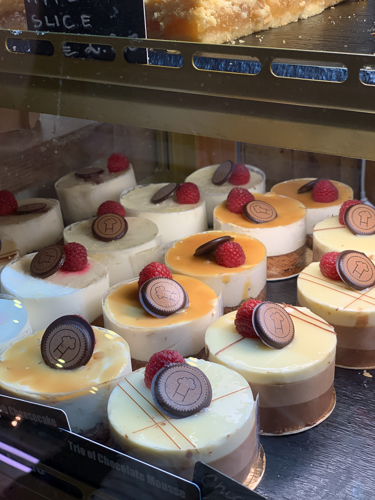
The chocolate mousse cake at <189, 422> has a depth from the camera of 392 mm.
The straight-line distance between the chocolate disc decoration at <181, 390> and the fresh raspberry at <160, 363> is 19 mm.
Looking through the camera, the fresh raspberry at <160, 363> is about 404 mm away.
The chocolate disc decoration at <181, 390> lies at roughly 393 mm from the camera.
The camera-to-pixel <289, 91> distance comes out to 336 mm.
